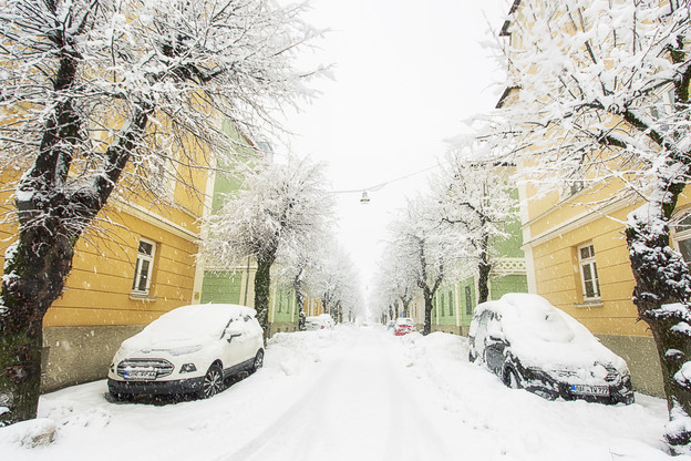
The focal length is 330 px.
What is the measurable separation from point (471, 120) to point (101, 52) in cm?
516

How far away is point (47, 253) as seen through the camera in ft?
13.6

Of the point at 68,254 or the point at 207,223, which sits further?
the point at 207,223

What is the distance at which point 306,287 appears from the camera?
92.6 feet

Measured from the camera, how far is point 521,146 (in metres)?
4.81

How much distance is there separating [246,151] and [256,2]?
233cm

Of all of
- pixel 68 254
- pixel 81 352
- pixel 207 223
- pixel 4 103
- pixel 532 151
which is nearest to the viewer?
pixel 4 103

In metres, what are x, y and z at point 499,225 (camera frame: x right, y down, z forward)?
(6.12, -0.19, 12.95)

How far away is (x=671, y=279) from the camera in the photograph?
397 cm

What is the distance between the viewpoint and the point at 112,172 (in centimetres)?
468

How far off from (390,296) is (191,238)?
3376 cm

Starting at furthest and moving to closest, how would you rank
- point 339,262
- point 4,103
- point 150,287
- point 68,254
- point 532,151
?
point 339,262 > point 150,287 > point 532,151 > point 68,254 > point 4,103

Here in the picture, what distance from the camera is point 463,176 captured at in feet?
42.1

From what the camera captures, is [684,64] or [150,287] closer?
[684,64]

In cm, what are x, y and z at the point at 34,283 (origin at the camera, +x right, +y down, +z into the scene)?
(-368, 63, 402)

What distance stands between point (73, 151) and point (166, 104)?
155 centimetres

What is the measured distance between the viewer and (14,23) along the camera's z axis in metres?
3.96

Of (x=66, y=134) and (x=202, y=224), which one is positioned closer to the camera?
(x=66, y=134)

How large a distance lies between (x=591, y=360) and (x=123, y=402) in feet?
27.8

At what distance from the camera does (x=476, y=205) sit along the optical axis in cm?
1228

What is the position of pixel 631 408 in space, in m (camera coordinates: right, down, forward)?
(4.67, 2.90, 5.26)

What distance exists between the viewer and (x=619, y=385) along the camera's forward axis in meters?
5.53

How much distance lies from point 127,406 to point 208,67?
19.4 ft
